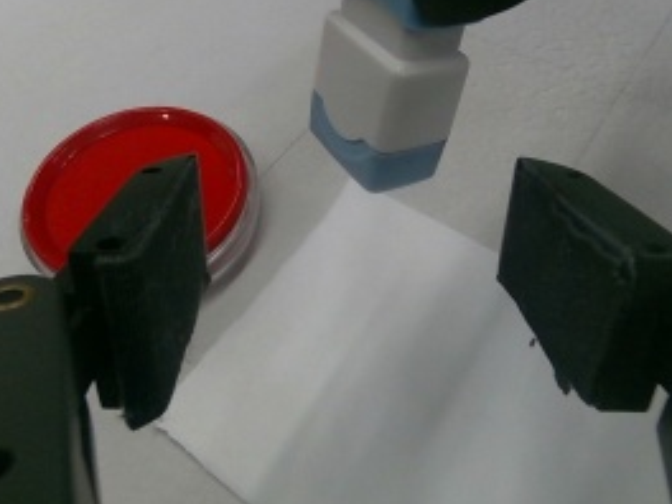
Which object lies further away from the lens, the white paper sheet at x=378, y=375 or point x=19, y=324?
The white paper sheet at x=378, y=375
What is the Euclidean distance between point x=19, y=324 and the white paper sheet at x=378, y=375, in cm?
About 10.8 centimetres
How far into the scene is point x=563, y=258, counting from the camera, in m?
About 0.092 metres
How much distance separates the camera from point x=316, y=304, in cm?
About 17.4 centimetres
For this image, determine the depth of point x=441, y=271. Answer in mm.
About 179 millimetres
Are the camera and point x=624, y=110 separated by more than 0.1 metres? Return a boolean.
True
